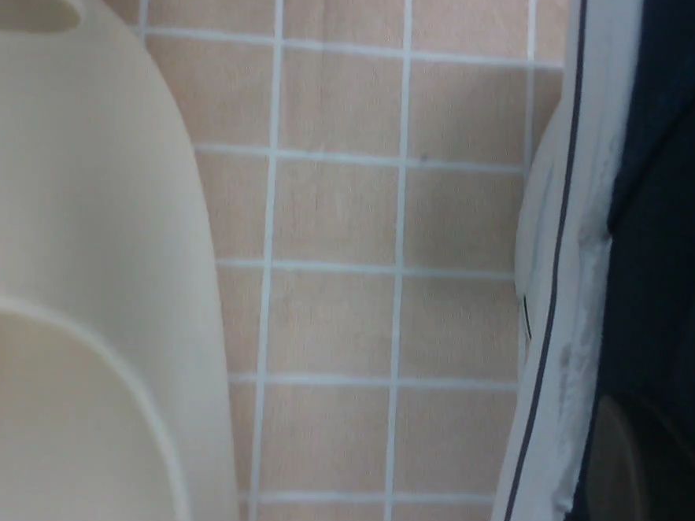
Operator: Work out how far point (205, 57) is from point (297, 201). I need it in centimetres. Roughly is fine. Number only.
Robot: 6
Operator: What's the distance between point (610, 393) and point (373, 374) (centimetres)? Roughly is fine. Number only.
Robot: 15
Operator: Estimate the camera's range to point (662, 472). I need it in centimetres. Roughly is fine. Number only.
Robot: 9
Operator: In terms of distance to the camera, which is greater: point (444, 78) or point (610, 393)?
Robot: point (444, 78)
